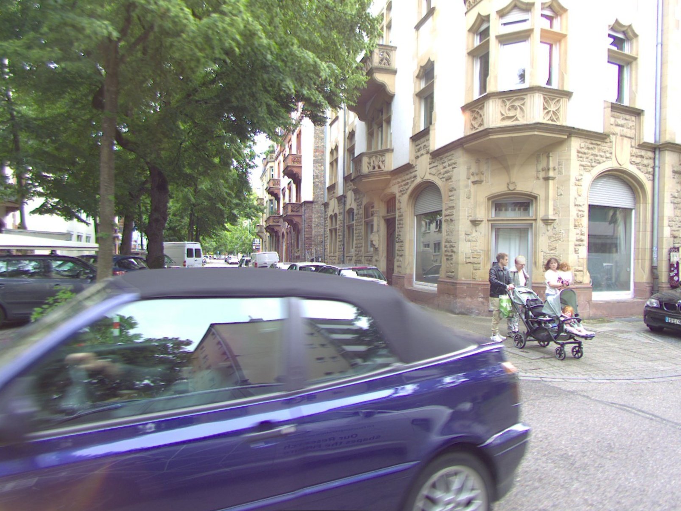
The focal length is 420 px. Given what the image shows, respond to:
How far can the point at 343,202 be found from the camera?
70.6 feet

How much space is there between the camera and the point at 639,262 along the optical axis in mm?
12026

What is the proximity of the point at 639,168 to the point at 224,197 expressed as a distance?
88.9ft

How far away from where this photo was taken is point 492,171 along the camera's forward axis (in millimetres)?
11213

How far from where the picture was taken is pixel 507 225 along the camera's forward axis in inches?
461

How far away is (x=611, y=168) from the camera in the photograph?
11585mm

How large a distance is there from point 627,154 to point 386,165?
7.37 meters

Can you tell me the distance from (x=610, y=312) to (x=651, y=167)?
161 inches

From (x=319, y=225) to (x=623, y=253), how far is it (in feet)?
69.8

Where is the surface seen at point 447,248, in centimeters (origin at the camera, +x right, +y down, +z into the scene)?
(301, -18, 1196)

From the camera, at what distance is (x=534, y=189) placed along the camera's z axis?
35.7 ft

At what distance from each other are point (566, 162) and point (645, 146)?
299cm

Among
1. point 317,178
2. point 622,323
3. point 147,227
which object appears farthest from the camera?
point 317,178

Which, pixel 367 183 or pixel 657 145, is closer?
pixel 657 145

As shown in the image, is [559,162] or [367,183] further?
[367,183]

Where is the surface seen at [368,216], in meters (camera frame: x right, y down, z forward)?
(1.21, -1.61, 18.09)

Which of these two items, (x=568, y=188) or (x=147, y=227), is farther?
(x=147, y=227)

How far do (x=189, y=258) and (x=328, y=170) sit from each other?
482 inches

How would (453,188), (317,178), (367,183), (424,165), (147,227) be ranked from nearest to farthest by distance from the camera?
(453,188) < (424,165) < (147,227) < (367,183) < (317,178)

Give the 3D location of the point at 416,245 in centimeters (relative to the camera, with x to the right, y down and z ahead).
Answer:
(267, -34, 1487)

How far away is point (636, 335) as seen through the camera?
8.72 metres

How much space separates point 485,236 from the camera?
11.4 meters

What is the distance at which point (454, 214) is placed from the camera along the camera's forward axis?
38.3ft
